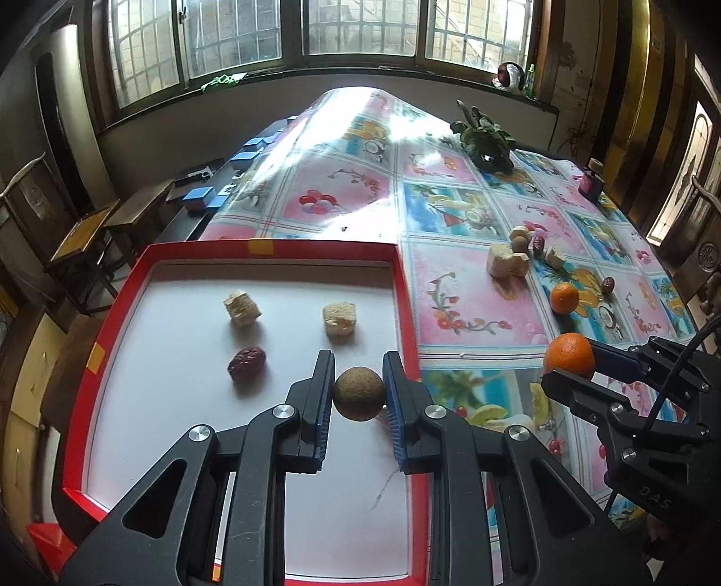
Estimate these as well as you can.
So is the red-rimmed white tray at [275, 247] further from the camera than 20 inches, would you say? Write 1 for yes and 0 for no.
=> 0
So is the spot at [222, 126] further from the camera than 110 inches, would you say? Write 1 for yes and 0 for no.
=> 0
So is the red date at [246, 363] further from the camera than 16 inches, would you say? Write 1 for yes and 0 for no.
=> 0
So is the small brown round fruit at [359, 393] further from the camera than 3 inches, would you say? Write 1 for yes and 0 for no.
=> 1
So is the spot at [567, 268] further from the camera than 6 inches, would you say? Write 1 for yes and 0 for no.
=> 1
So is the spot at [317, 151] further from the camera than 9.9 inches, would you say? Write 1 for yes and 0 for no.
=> 1
